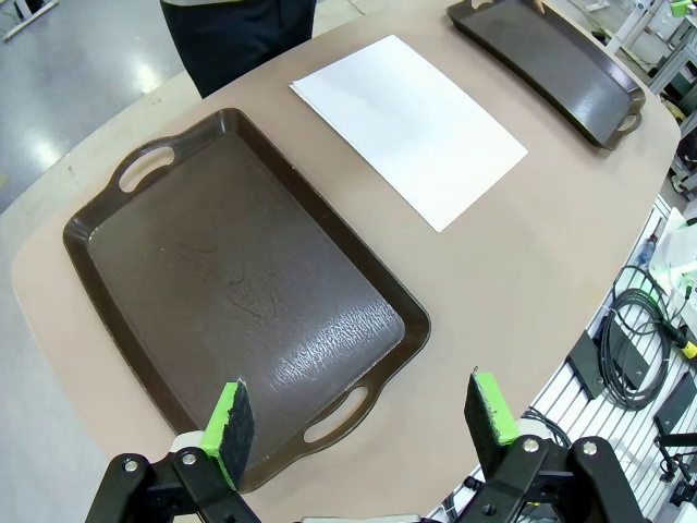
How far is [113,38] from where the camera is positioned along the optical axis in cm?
160.1

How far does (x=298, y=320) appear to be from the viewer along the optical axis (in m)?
0.426

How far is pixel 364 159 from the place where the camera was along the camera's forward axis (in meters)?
0.500

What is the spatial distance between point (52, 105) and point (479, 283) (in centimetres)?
205.4

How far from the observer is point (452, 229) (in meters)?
0.482

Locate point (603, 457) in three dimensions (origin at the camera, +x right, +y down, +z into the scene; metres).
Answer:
(0.067, 0.050, 0.078)

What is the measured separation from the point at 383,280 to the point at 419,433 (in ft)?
0.576

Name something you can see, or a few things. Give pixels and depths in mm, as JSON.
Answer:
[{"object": "rail", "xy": [643, 349], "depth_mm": 610}]

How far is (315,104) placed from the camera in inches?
20.54

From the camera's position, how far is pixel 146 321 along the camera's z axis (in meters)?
0.408

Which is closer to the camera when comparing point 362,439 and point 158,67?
point 362,439

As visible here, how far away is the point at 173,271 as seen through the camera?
0.428m

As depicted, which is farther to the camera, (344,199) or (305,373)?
(344,199)

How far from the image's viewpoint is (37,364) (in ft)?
3.660

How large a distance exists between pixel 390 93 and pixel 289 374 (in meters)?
0.414

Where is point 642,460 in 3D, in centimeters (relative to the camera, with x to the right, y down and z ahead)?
(57.4, 37.6, 54.0)

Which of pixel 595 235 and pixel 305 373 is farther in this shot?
pixel 595 235

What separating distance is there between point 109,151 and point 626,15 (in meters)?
3.776
